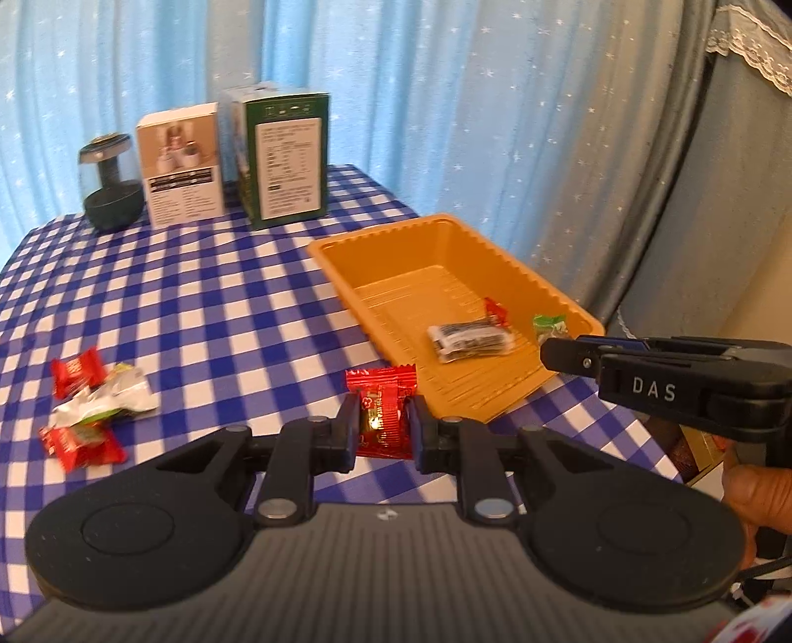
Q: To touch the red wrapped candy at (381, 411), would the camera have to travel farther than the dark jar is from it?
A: no
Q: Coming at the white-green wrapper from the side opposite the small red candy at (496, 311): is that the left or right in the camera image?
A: left
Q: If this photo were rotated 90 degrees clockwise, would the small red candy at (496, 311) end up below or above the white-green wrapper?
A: below
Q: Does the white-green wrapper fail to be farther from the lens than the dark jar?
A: yes
